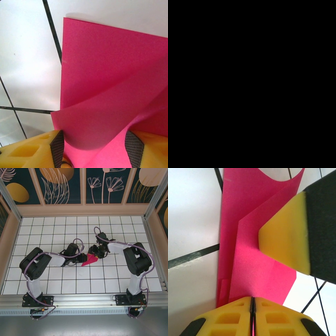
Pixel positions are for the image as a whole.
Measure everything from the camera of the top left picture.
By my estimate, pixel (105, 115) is 85 mm from the camera.
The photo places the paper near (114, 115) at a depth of 82 mm.
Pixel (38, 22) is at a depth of 98 mm.
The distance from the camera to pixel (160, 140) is 68 mm.
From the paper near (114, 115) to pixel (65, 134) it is 45 mm.
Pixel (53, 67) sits 105 mm from the camera.
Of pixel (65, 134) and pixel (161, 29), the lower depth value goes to pixel (161, 29).
